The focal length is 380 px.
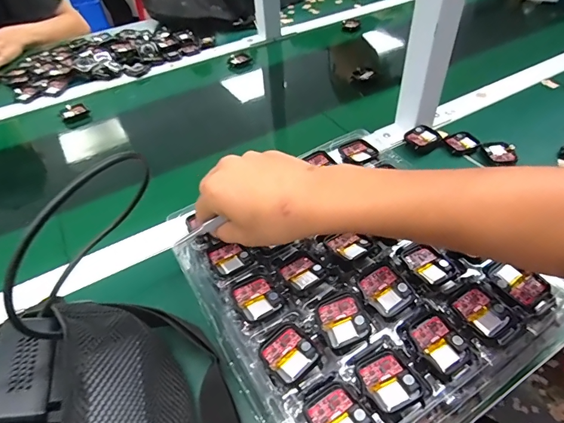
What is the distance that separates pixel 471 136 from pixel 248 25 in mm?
604

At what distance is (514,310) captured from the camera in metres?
0.302

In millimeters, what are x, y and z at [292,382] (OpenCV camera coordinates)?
(8, 123, 271)

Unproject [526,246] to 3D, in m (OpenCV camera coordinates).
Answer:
(0.165, 0.024, 0.252)

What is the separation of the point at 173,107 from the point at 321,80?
772mm

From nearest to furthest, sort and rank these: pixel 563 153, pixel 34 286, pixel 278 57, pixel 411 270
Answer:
pixel 411 270 → pixel 34 286 → pixel 563 153 → pixel 278 57

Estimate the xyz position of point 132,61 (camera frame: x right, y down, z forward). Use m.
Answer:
(-0.303, -0.306, 0.769)

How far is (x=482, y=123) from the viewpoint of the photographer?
1.785ft

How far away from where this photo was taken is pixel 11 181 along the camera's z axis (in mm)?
1048

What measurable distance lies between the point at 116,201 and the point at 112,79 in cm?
27.1

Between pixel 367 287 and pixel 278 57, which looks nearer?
pixel 367 287

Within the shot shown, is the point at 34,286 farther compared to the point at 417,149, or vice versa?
the point at 417,149

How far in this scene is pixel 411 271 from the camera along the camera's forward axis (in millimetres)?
327

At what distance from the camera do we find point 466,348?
286mm

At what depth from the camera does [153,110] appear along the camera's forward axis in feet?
2.690

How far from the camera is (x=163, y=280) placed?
44.0cm

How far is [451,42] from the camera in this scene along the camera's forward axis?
45.4cm

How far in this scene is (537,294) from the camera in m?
0.311

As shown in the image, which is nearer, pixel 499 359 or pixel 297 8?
pixel 499 359

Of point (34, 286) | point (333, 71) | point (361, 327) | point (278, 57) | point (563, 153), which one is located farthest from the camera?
point (333, 71)

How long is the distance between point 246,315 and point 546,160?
472 millimetres

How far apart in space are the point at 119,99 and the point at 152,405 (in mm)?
643
